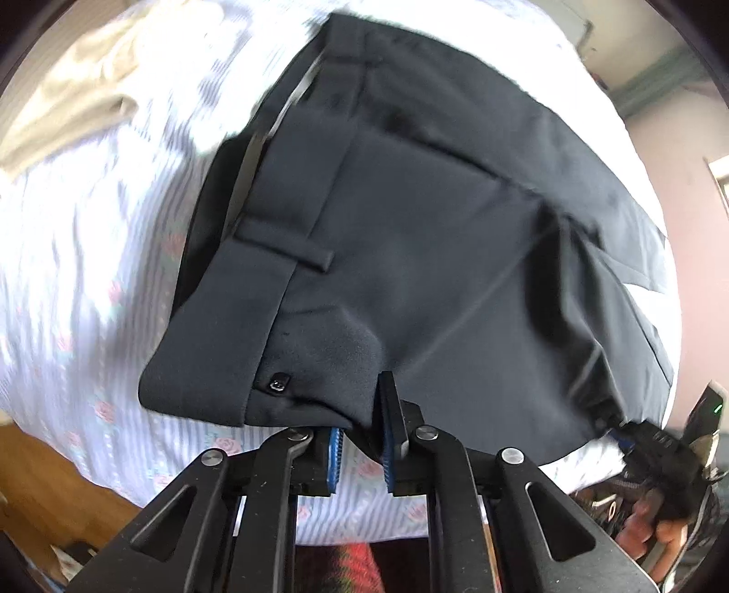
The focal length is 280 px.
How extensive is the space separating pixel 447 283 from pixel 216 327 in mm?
121

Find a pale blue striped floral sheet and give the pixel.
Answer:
(91, 283)

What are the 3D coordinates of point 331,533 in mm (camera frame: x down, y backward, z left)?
(156, -148, 21)

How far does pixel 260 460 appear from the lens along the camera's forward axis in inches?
2.63

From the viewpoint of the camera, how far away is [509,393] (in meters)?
0.164

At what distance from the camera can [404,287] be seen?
145 millimetres

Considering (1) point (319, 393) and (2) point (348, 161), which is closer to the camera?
(1) point (319, 393)

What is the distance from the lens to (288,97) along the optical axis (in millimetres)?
168

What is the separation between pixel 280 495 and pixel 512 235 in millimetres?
202

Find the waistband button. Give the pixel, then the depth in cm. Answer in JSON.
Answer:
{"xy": [279, 382], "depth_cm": 9.8}

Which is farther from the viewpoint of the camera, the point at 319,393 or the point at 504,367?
the point at 504,367

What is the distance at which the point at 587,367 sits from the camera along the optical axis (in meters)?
0.180

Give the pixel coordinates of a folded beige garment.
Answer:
(78, 87)

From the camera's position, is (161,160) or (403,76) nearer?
(161,160)

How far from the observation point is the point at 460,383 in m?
0.154

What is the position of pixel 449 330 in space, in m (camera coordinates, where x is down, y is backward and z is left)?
(0.012, -0.152, -0.050)

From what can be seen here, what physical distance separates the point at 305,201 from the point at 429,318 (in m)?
0.088

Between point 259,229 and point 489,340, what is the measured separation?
14.7cm

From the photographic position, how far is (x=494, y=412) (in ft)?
0.521

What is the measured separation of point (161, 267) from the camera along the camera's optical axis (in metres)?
0.146
